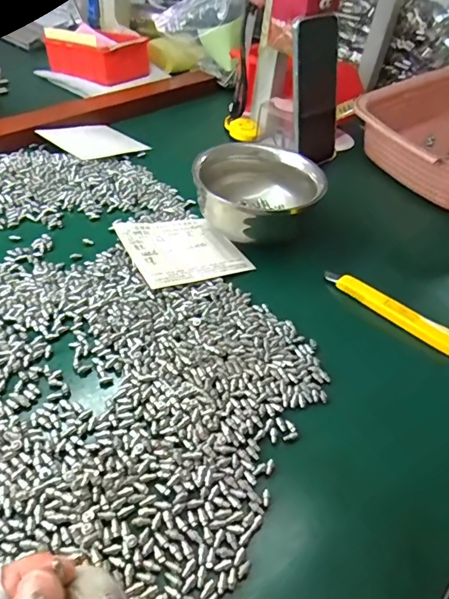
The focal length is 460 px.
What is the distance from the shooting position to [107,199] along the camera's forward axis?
48.5 cm

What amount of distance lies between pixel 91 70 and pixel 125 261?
40.9 centimetres

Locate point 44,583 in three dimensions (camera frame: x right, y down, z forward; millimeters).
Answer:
(-67, 105, 169)

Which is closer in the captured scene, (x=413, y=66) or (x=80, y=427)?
(x=80, y=427)

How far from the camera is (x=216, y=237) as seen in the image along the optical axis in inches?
17.88

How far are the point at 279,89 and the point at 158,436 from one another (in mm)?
483

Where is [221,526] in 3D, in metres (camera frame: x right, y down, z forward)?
(-0.002, 0.129, 0.258)

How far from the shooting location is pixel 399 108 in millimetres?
818

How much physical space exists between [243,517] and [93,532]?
0.083 meters

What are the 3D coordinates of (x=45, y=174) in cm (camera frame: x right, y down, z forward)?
(-19.4, -13.6, 49.4)

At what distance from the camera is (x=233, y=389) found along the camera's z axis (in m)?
0.328

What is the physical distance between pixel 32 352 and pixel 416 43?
30.05 inches

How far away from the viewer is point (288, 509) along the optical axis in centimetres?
27.1

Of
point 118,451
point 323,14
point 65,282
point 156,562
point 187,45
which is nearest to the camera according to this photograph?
point 156,562

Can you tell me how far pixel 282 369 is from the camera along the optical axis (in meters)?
0.344

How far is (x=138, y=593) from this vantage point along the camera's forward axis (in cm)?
23.0

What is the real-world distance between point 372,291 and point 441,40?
59.4cm

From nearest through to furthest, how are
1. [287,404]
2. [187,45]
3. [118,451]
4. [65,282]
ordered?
[118,451]
[287,404]
[65,282]
[187,45]

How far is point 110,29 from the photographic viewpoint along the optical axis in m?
0.716

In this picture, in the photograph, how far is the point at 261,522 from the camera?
0.861 feet

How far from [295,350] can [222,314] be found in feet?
0.218

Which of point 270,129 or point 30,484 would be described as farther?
point 270,129

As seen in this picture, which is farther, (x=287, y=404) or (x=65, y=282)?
(x=65, y=282)
